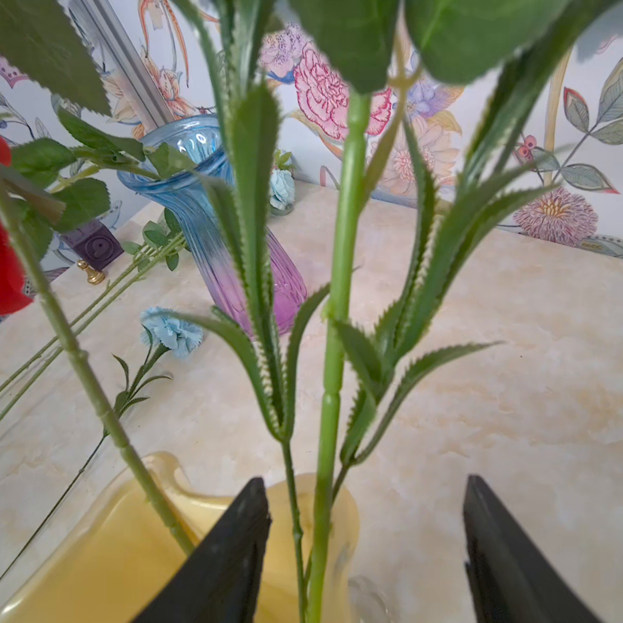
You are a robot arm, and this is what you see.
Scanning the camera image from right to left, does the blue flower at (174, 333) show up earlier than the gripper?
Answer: no
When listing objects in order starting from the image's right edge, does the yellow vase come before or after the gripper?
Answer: after
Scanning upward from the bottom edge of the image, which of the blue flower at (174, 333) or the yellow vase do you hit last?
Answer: the blue flower
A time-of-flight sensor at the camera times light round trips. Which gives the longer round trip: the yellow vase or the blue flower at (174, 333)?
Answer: the blue flower
